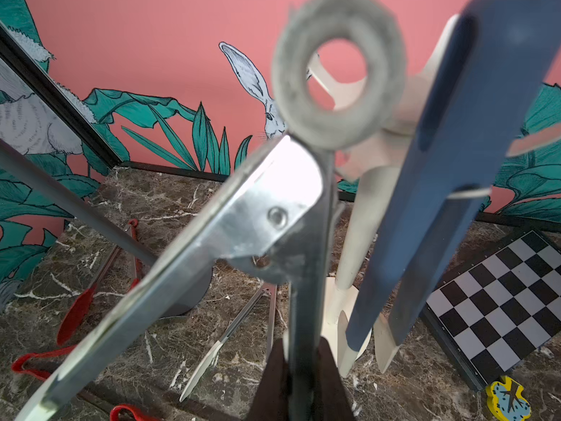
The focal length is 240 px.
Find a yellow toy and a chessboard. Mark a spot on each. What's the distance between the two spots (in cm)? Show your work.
Yellow toy: at (506, 403), depth: about 34.1 cm
Chessboard: at (502, 303), depth: about 39.6 cm
Gap in the image plane: about 12.0 cm
Depth gap = 39.6 - 34.1 = 5.5 cm
Total distance = sqrt(gap in the image plane^2 + depth gap^2) = sqrt(12.0^2 + 5.5^2) = 13.2 cm
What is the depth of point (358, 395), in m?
0.37
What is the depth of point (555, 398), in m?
0.35
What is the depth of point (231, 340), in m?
0.43
